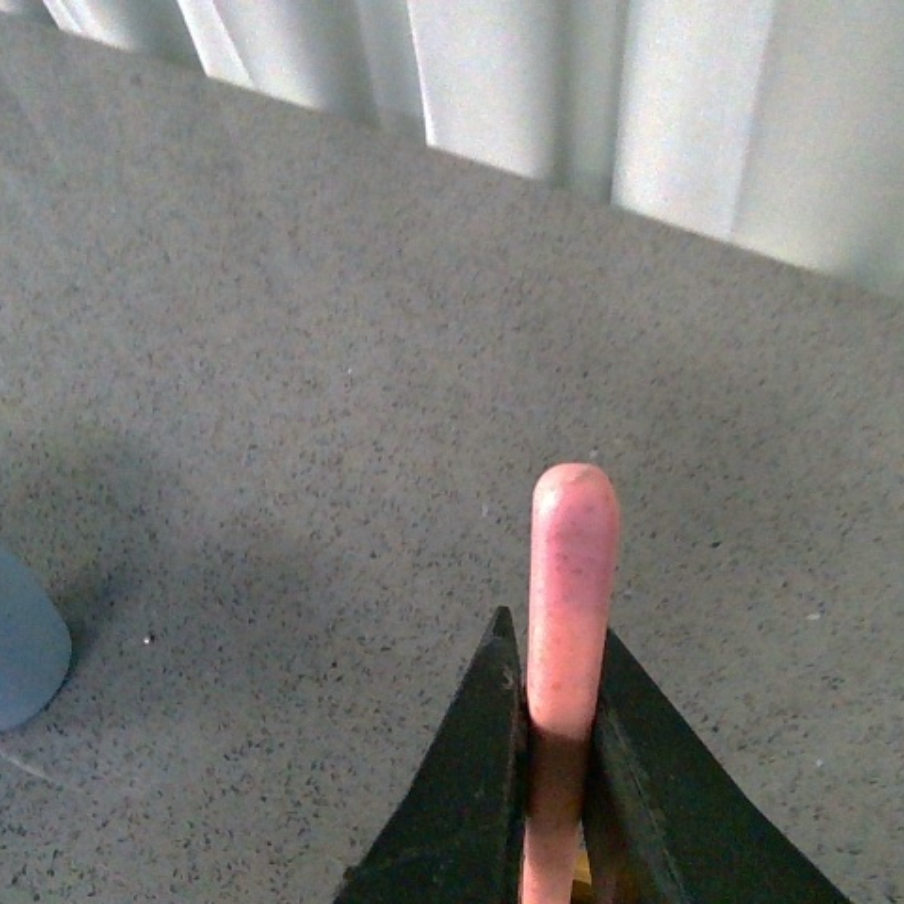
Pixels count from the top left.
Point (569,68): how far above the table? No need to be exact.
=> 6 centimetres
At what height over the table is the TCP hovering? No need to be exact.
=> 20 centimetres
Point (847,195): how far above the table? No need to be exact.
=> 4 centimetres
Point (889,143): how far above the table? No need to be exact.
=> 7 centimetres
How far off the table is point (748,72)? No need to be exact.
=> 10 centimetres
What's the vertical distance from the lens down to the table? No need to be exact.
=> 30 centimetres
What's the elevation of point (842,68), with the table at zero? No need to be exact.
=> 10 centimetres
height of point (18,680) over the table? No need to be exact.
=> 3 centimetres
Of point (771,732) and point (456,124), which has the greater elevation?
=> Point (456,124)
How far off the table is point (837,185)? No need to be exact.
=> 4 centimetres
